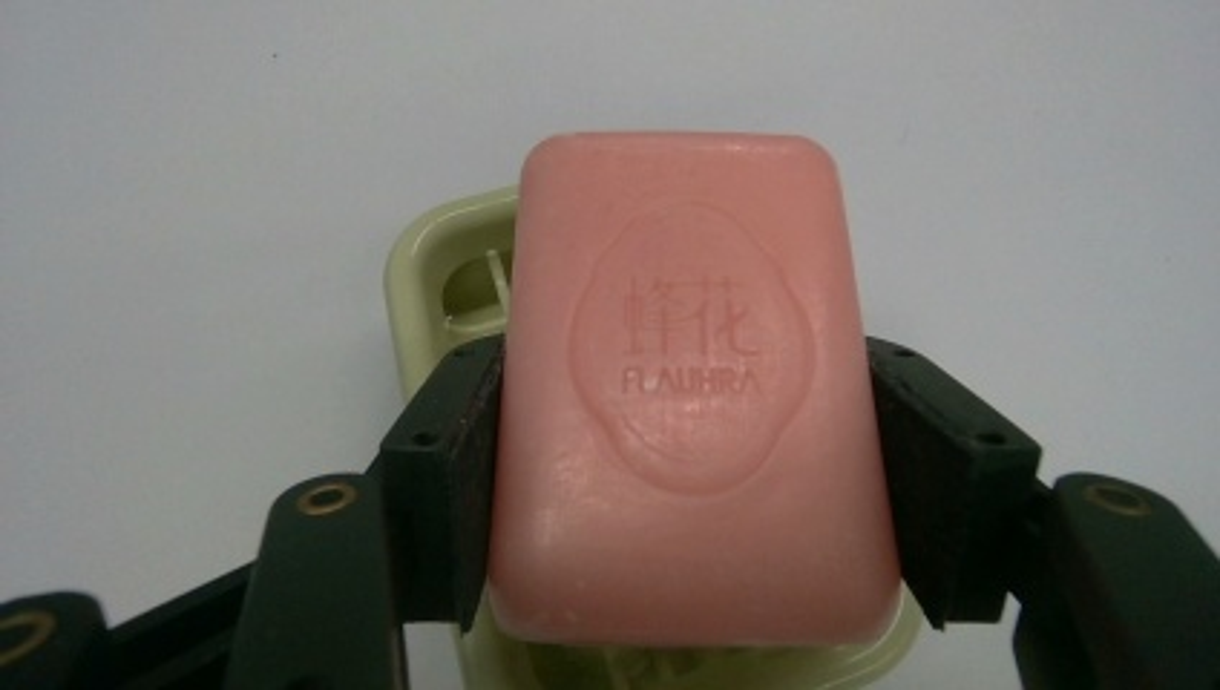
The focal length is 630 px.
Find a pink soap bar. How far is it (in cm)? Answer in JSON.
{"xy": [692, 510], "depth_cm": 7.1}
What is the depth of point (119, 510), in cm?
15.0
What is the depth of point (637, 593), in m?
0.070
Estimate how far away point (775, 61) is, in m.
0.212
